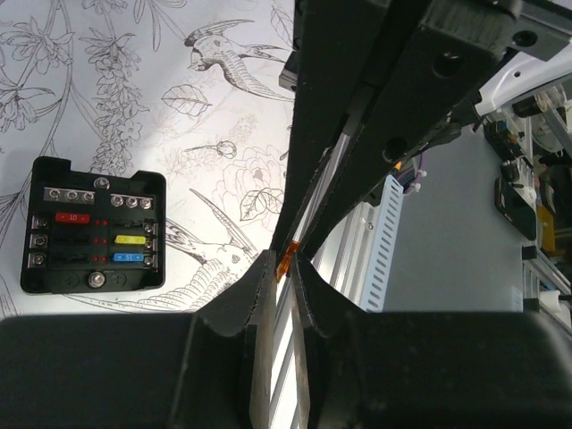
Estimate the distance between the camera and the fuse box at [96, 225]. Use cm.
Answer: 24.3 cm
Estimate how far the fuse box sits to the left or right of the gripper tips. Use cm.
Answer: Left: 12.7 cm
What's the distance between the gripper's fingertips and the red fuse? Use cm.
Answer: 15.8 cm
